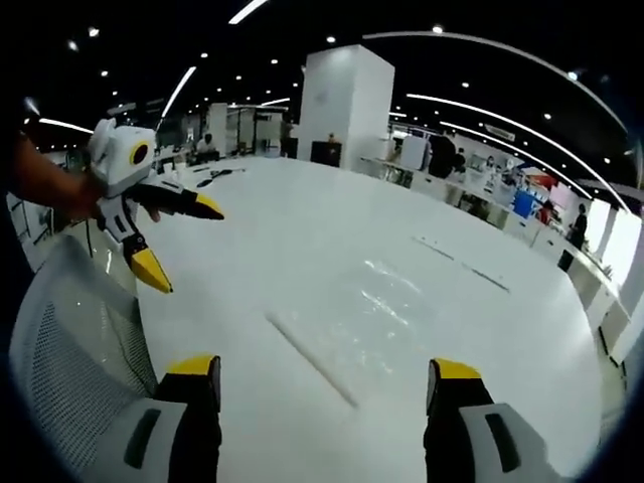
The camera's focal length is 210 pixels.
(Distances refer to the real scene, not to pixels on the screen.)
1. I'm wondering how far pixel (356, 353) is from pixel (220, 120). Answer in a sentence.
The actual distance between pixel (220, 120) and pixel (356, 353) is close to 607.3 centimeters.
2. So how far away from us is pixel (465, 131) in this picture? Answer in a sentence.
Pixel (465, 131) has a depth from the camera of 413.1 centimeters.
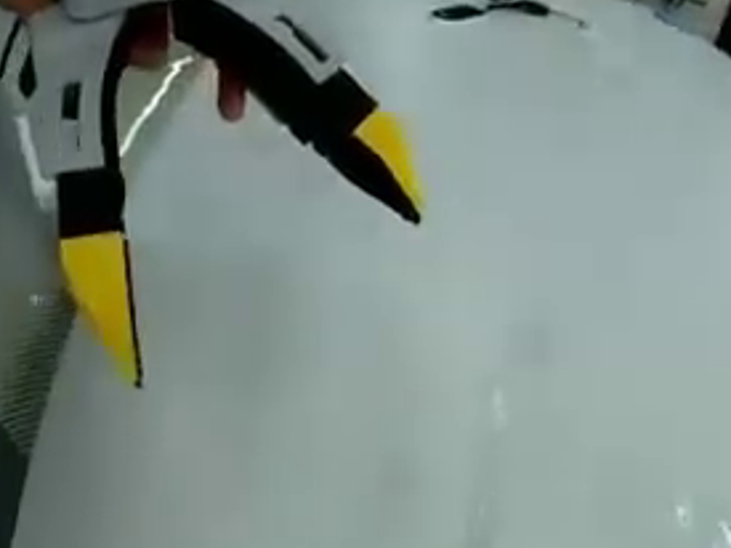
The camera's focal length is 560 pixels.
3. I'm wondering how far pixel (530, 152) is from pixel (3, 309). Answer in a sentence.
The actual distance between pixel (3, 309) and pixel (530, 152) is close to 43.1 centimeters.
4. So how far away from us is pixel (3, 309) in this picture? Answer in a sentence.
Pixel (3, 309) has a depth from the camera of 26.7 centimeters.
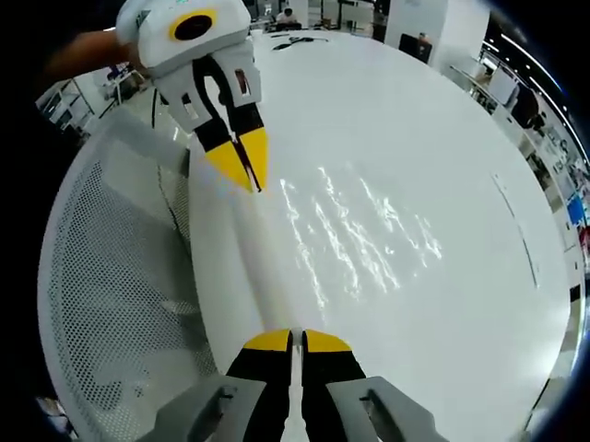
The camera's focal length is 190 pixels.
5. I'm wondering how far pixel (242, 340) is from pixel (370, 204). Answer in a sentence.
The actual distance between pixel (370, 204) and pixel (242, 340) is close to 20.5 centimeters.
6. So how far away from us is pixel (359, 322) in this picture? Answer in a sentence.
Pixel (359, 322) has a depth from the camera of 17.1 centimeters.
